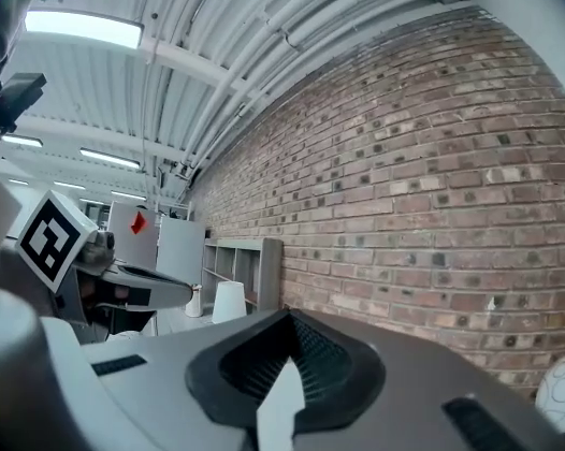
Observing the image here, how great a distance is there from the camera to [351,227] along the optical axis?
58.3cm

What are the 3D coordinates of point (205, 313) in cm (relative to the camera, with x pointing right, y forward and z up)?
(-59.3, 108.9, -66.2)

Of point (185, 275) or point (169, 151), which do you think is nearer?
point (185, 275)

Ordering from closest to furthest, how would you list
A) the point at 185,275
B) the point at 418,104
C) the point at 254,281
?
the point at 418,104
the point at 254,281
the point at 185,275

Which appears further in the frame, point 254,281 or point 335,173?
point 254,281

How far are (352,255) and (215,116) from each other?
2111 mm

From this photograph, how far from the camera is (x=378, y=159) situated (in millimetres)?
538

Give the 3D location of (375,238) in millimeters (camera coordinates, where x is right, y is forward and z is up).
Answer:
(318, 509, -44)

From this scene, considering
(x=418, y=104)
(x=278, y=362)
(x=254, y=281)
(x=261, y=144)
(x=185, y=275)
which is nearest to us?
(x=278, y=362)

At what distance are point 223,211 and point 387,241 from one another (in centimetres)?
147.5

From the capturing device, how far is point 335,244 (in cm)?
62.5

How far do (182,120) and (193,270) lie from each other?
1.98 meters

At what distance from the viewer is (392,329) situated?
1.316 feet

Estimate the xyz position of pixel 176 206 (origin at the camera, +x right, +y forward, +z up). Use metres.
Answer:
(-1.704, 2.382, 0.314)

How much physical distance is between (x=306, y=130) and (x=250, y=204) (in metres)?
0.63

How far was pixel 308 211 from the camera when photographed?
75.8 cm

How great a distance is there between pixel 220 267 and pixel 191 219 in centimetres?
199.3

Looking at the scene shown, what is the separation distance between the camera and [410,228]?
0.43m

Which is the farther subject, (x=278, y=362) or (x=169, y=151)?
(x=169, y=151)

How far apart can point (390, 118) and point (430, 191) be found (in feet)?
1.12

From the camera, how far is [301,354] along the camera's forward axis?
0.08m

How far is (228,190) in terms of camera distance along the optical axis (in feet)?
5.27

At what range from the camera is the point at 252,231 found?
1.10 m
